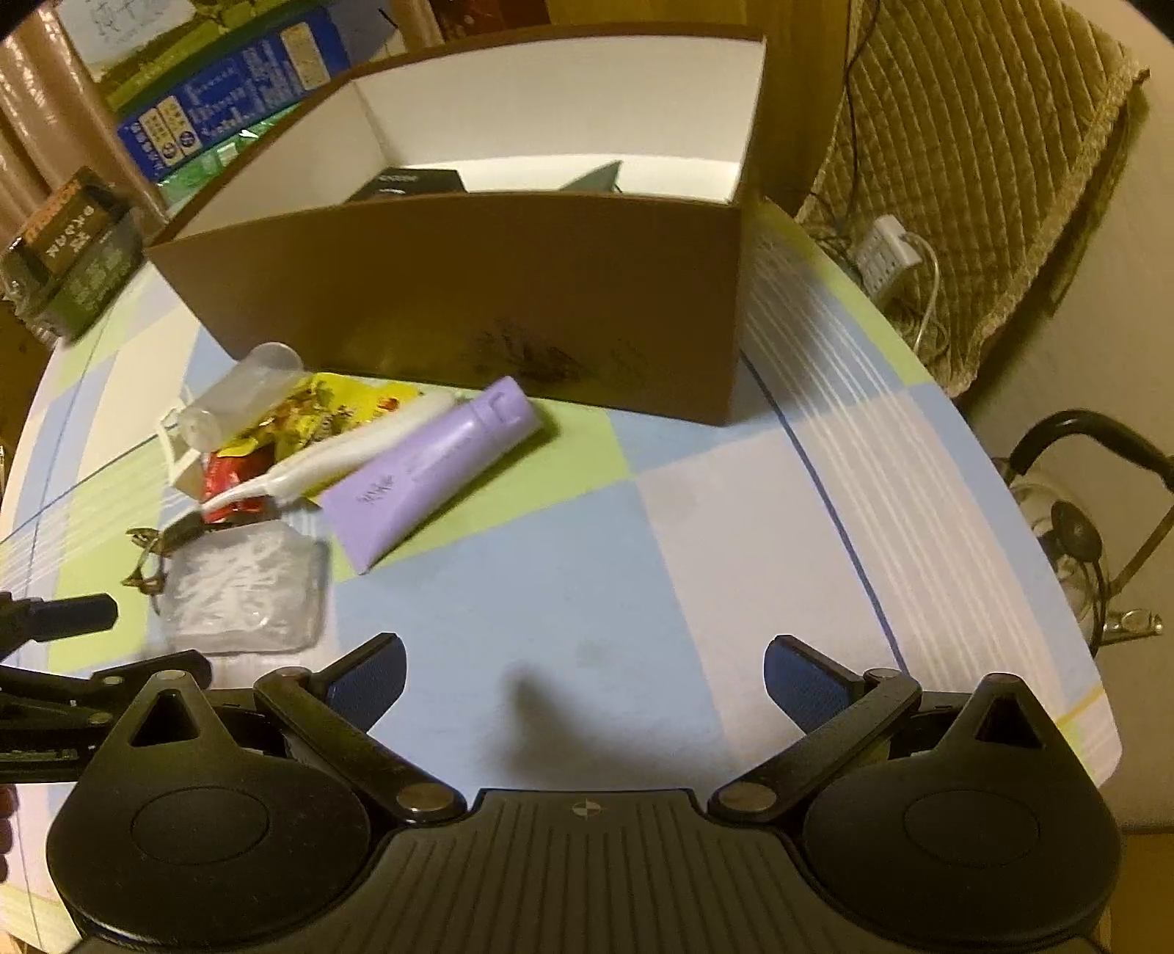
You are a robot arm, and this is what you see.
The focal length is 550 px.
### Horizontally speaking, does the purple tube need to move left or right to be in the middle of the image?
right

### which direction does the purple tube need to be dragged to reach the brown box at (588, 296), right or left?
right

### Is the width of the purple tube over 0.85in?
Yes

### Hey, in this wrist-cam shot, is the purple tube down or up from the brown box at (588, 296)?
down

